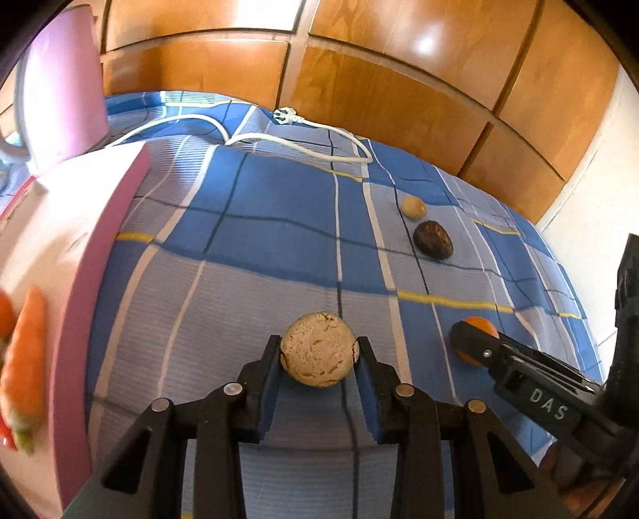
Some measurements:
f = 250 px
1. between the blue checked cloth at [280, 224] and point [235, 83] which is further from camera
Point [235, 83].
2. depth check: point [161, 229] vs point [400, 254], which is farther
Point [400, 254].
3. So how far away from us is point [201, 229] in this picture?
16.2 centimeters.
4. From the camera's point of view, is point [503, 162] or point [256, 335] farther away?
Point [503, 162].
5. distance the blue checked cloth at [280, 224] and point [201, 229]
6.0 centimeters.
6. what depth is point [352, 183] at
25.1 centimeters.
